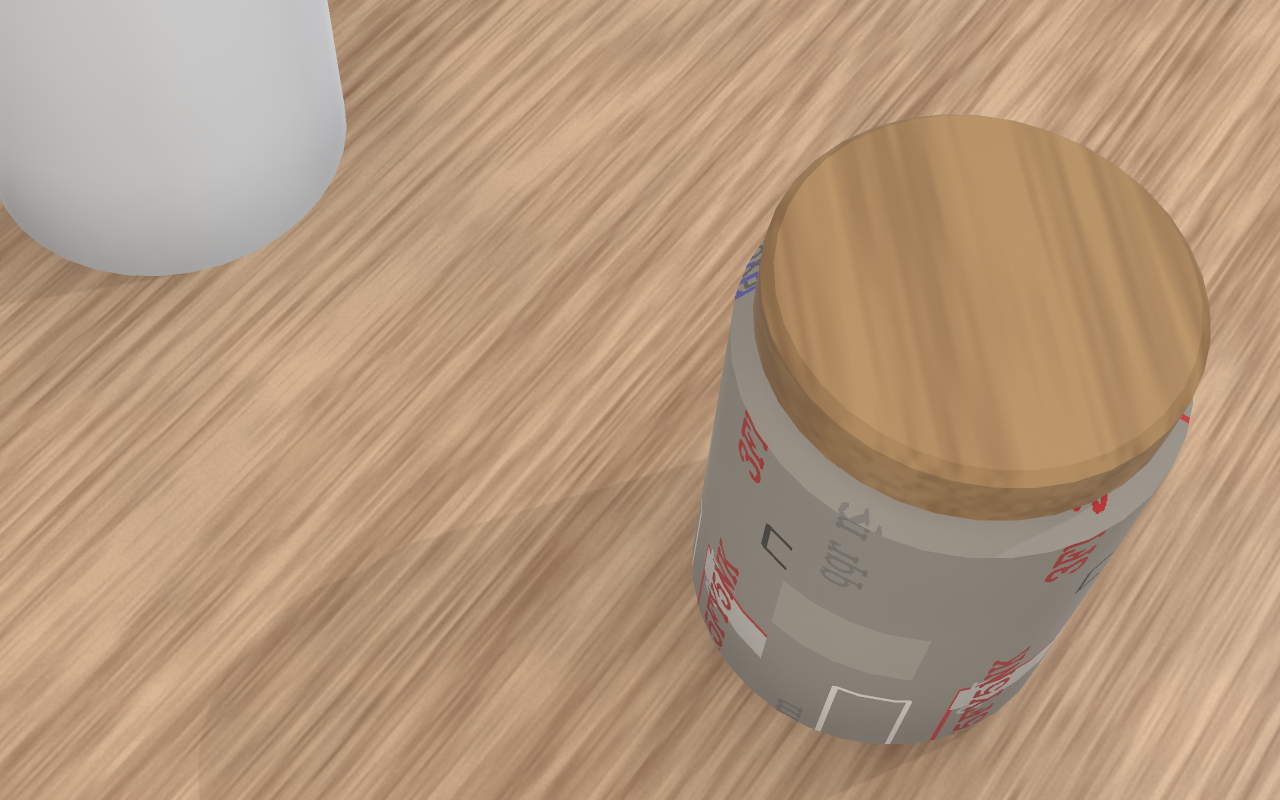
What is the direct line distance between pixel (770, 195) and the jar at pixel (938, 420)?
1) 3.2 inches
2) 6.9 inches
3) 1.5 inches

2

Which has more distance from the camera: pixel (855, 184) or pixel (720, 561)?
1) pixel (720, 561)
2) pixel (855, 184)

1

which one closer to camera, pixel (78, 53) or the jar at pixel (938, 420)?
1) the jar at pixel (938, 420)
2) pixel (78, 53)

1

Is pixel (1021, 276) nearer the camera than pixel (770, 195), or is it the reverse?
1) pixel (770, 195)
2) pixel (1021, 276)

2

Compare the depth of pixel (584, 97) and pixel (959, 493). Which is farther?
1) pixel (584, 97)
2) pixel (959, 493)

1

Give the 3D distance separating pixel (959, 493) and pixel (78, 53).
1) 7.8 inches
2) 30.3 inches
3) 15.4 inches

1

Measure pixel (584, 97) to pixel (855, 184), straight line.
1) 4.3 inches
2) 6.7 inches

2

